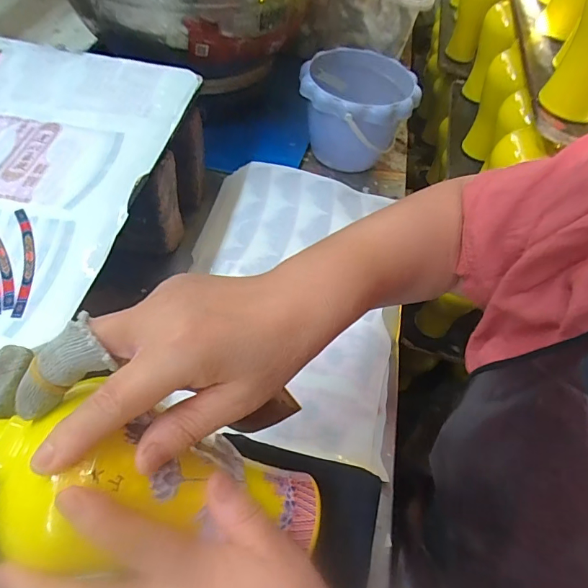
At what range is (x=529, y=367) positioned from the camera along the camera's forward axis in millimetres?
260

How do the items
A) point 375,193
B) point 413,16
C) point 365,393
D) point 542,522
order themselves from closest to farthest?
point 542,522 → point 365,393 → point 375,193 → point 413,16

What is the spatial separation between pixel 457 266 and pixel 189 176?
345 millimetres

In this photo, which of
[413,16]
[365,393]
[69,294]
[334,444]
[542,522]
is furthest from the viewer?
[413,16]

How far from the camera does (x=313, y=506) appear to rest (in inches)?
10.01

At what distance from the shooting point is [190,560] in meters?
0.201

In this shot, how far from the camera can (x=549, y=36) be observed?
2.132 ft

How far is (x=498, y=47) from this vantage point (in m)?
0.982

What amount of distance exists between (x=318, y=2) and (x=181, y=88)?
45.3 cm

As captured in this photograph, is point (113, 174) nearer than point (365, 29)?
Yes

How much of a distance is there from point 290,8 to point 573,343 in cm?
54.2

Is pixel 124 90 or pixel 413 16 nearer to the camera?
pixel 124 90

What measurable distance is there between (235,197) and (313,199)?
105mm

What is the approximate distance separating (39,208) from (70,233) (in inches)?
1.54

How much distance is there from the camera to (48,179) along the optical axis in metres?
0.377

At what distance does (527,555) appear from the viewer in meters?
0.208

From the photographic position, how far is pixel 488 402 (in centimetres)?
27.6

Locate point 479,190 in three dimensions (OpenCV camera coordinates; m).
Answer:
(0.143, -0.078, 0.335)

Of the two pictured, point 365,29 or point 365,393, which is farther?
point 365,29

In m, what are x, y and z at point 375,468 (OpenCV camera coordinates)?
(0.073, 0.158, 0.372)

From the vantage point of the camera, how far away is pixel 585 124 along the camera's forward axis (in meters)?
0.491

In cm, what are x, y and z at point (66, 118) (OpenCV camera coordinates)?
(-22.0, -16.8, 43.1)

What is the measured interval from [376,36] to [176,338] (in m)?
0.816
